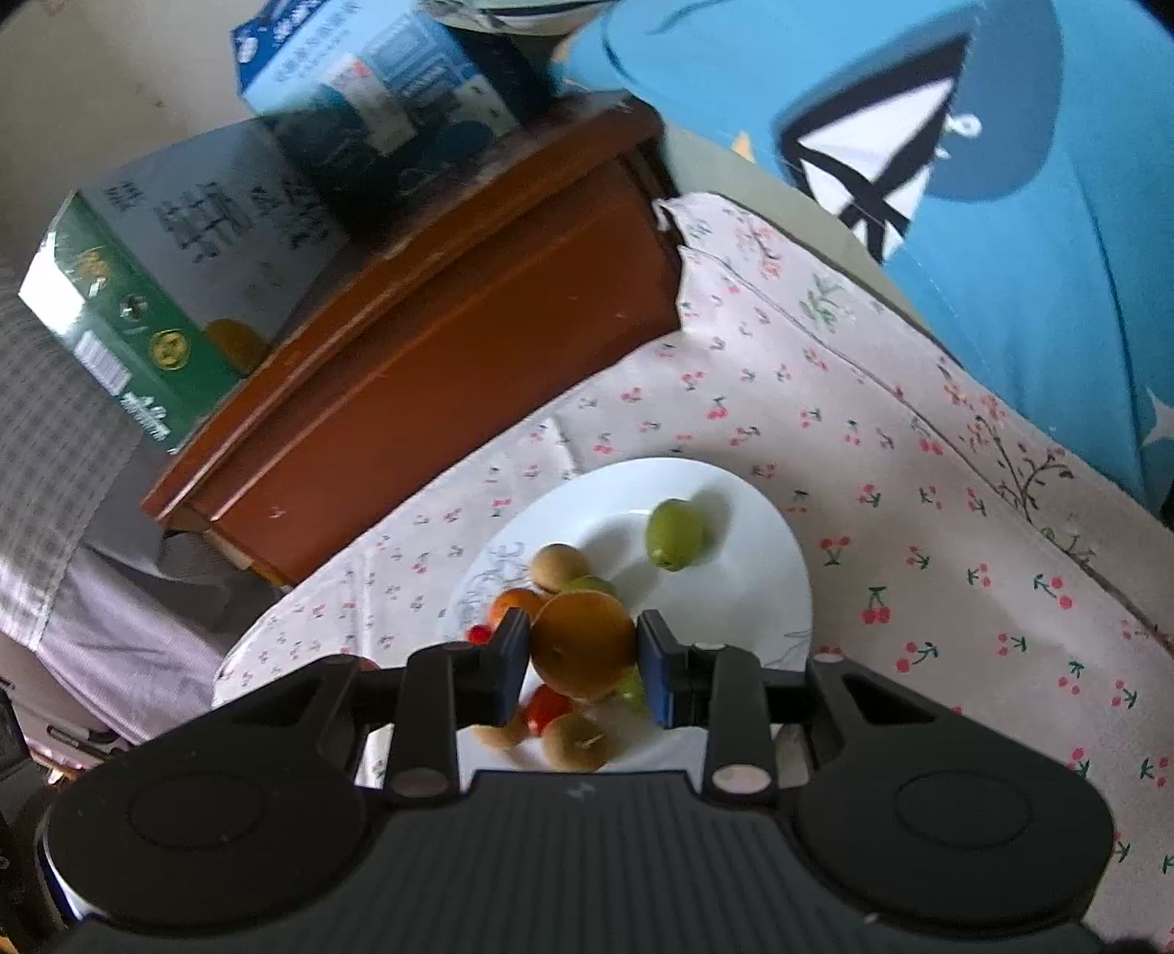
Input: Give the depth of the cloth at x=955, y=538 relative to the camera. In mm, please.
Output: around 190 millimeters
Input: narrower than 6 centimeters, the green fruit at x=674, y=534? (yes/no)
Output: yes
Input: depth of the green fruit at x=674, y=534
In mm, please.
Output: around 250 millimeters
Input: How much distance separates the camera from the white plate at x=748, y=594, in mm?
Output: around 231 millimeters
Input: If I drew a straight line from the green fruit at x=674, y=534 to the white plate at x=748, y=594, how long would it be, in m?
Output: around 0.044 meters
